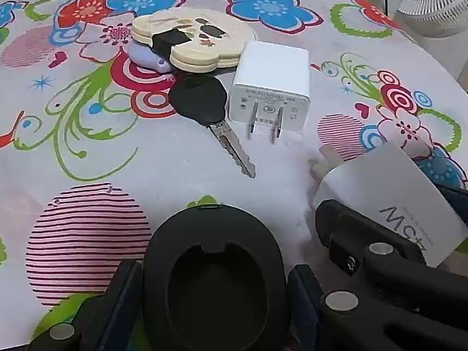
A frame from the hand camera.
Give me the width of the charger at column 268, row 92, please. (in mm)
38 mm.

Can you measure the charger at column 268, row 92 to the black-headed key at column 198, row 97, in mm?
41 mm.

